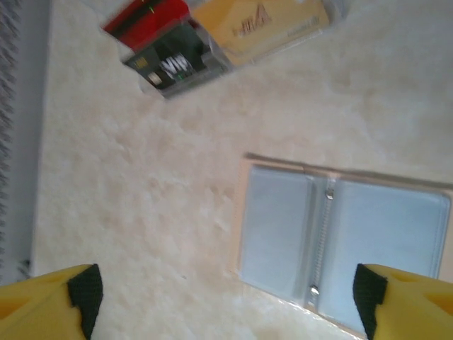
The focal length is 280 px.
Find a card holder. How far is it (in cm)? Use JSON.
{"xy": [310, 222], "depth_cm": 20.1}
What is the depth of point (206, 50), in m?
0.240
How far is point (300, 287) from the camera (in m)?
0.204
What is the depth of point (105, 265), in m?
0.391
